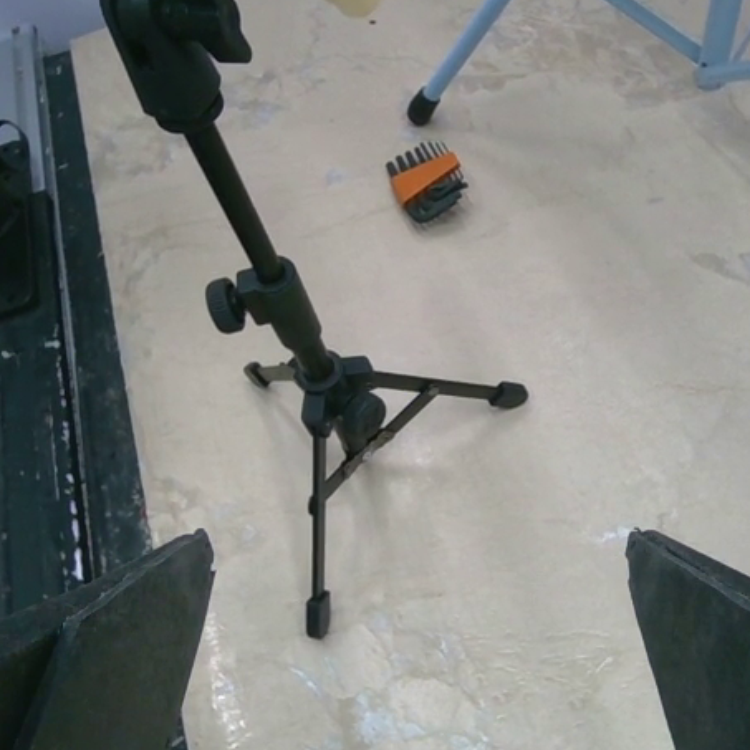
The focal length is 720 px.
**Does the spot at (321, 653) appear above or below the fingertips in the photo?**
below

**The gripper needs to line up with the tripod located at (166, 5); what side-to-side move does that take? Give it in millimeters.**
left by 64mm

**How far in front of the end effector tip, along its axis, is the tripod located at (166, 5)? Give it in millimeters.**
114mm

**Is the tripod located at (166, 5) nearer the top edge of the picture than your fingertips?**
yes

